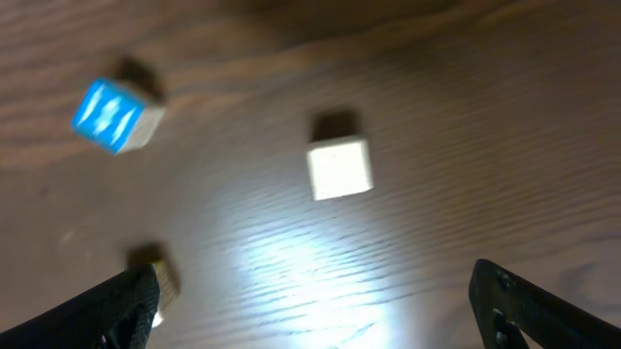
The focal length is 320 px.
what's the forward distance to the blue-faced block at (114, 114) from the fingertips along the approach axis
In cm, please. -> About 9.8 centimeters, forward only.
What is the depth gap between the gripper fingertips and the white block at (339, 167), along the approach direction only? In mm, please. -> I'd say 92 millimeters.
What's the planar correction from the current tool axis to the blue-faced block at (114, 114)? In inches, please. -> Go 4.2 inches left and 1.1 inches up.
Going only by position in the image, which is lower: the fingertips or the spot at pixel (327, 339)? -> The spot at pixel (327, 339) is lower in the image.
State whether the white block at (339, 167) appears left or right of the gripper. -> For the white block at (339, 167), it's right.
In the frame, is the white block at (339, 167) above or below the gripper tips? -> In the frame, the white block at (339, 167) is above the gripper tips.
